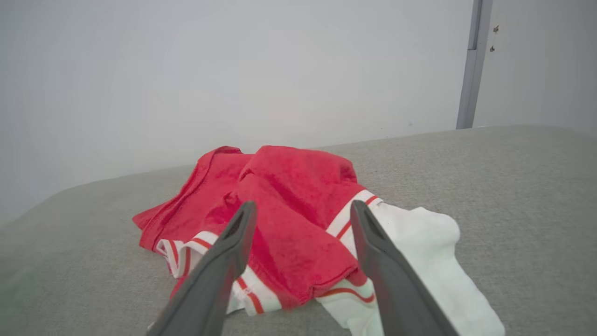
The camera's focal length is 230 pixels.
Can you estimate how far the pale wall at pixel (233, 70) is from the grey upright strip at pixel (473, 70)? No need to be exact. Approximately 54 cm.
Which is nearest the camera out of the pale wall at pixel (233, 70) and point (42, 298)? Point (42, 298).
Depth ordering question: the grey upright strip at pixel (473, 70) in front of point (149, 206) relative to the camera? No.
What's the front-to-back distance from point (545, 197) to point (195, 81), relative to the camera? No need to be exact. Approximately 30 cm.
In terms of depth, which comes first from the camera: point (152, 230) or point (362, 234)? Point (362, 234).
Given 7 cm, is point (507, 290) nearer the camera than that? No.
